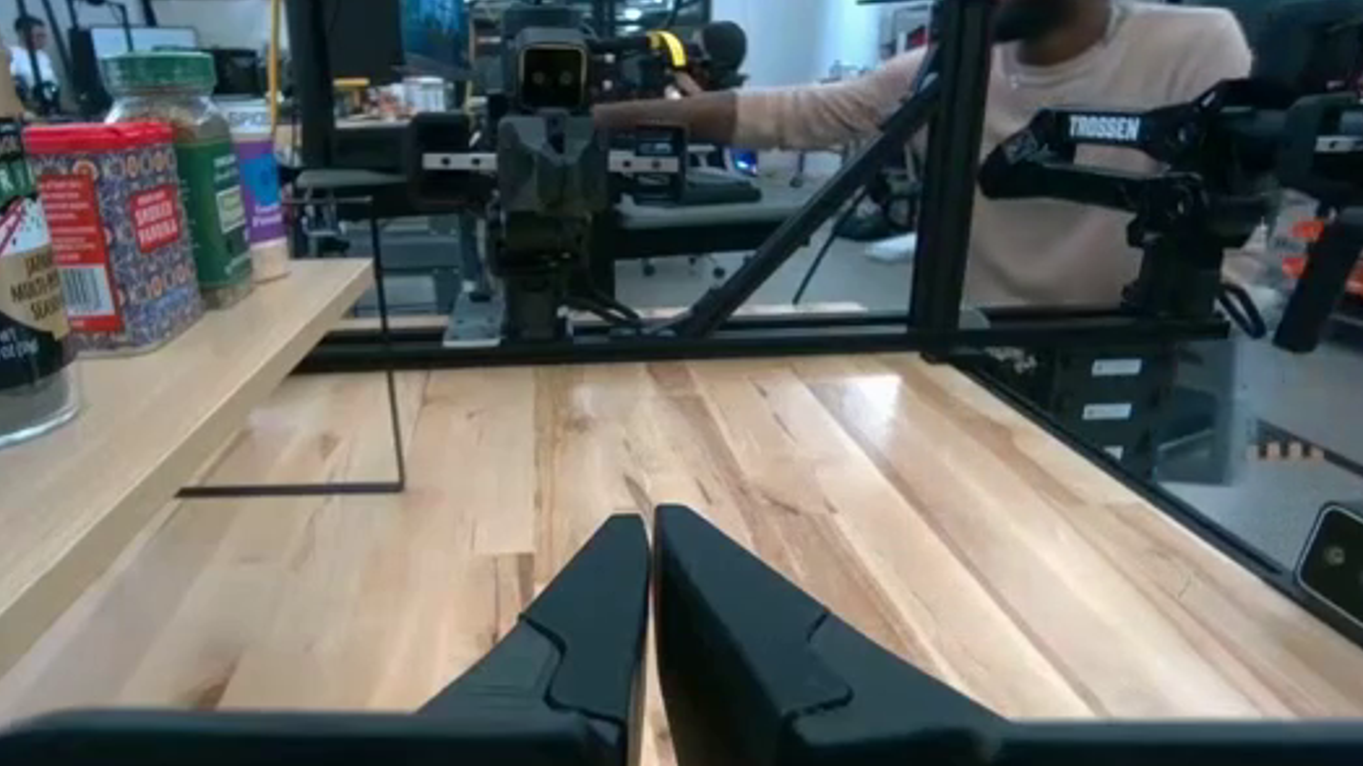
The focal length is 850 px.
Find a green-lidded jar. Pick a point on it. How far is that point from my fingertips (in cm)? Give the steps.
Where the fingertips would meet: pixel (657, 548), depth ≈ 11.0 cm
Green-lidded jar: pixel (160, 82), depth ≈ 36.0 cm
Ahead = object depth - fingertip depth = 36.0 - 11.0 = 25.0 cm
Right of the fingertips ≈ -19.0 cm
Down from the fingertips ≈ -15.6 cm
Distance = √(ahead² + right² + down²) = √(25.0² + (-19.0)² + (-15.6)²) = 35.1 cm
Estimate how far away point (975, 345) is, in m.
0.800
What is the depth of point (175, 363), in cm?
31.7
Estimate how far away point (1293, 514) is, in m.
0.517
